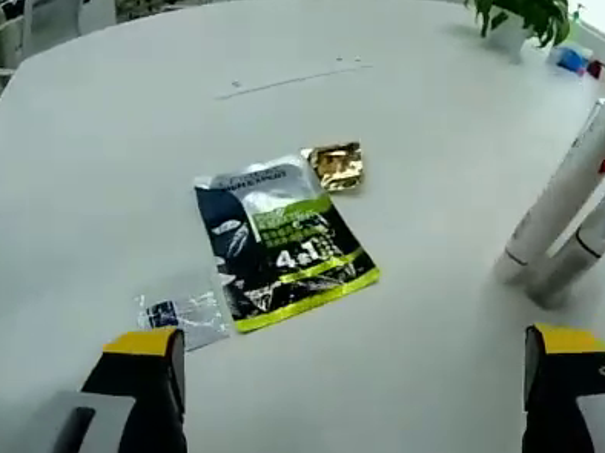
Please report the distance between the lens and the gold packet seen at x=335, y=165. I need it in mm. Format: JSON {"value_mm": 325}
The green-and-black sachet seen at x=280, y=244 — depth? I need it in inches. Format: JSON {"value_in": 10.6}
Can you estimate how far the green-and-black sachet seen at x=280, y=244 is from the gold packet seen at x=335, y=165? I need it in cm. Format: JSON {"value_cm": 10.9}
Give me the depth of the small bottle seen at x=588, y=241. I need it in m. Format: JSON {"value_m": 0.165}
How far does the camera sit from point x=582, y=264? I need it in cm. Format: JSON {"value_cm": 17.6}
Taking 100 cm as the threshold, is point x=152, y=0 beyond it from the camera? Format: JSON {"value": true}
